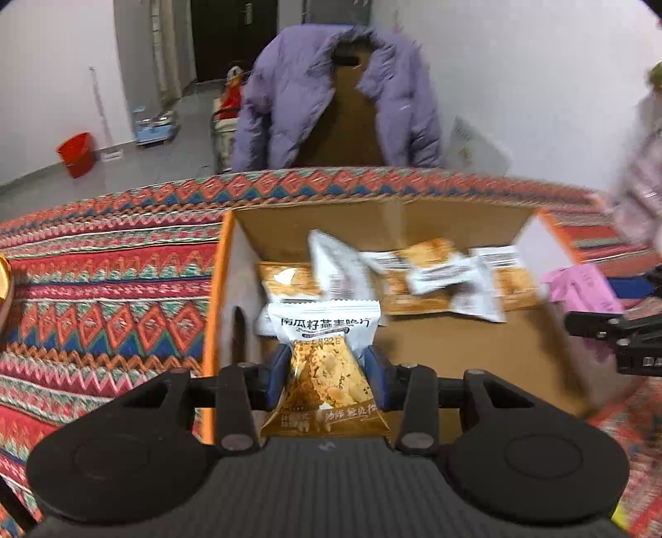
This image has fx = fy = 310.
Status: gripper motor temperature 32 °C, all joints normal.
From the camera, how far is point 184,282? Use centimetres. Answer: 27.3
How long would a straight line from point 537,142 to the white-and-gold crisp packet near 325,373 be? Use centimetres. Answer: 104.5
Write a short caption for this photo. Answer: A gripper lifts a snack packet over an open box.
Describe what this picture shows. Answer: A black gripper holds a white-and-gold snack packet above an open cardboard box of similar packets on a patterned tablecloth, with a purple jacket hung over a chair behind.
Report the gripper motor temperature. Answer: 32 °C
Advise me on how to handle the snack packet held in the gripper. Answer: Grip gently to avoid crushing it.
Point 433,164 is how far from the camera? Use centimetres. Answer: 105.2
Depth order question: does point 537,142 come after the white-and-gold crisp packet near 325,373 going away from the camera? True or false? Answer: True
